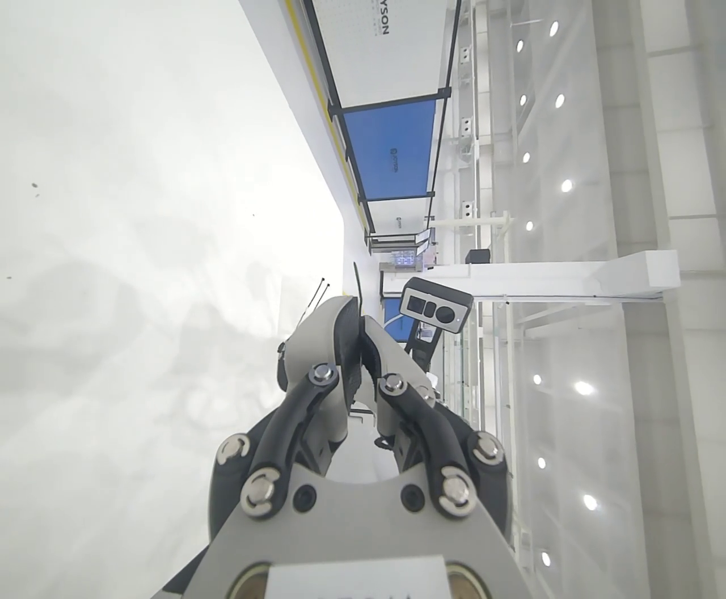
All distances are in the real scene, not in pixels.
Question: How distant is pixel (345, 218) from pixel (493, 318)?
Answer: Approximately 369.3 cm.

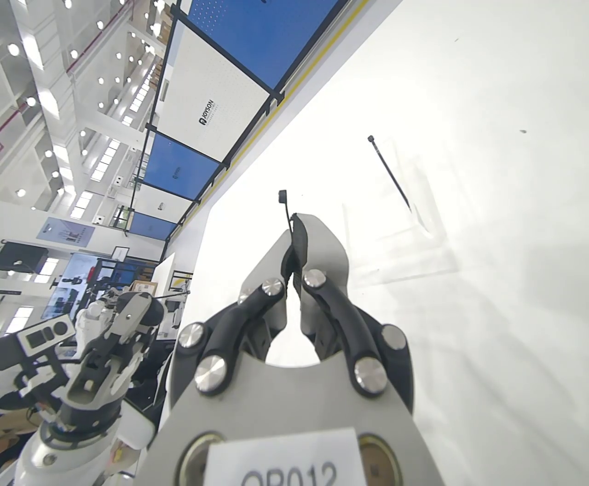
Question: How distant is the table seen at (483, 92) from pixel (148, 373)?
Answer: Approximately 301.8 cm.

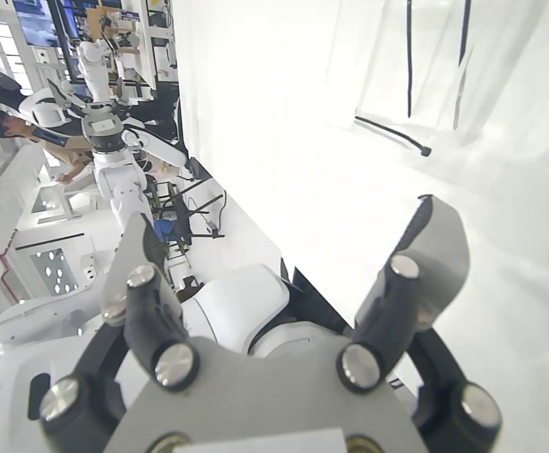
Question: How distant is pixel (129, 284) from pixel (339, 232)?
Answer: Approximately 21.4 cm.

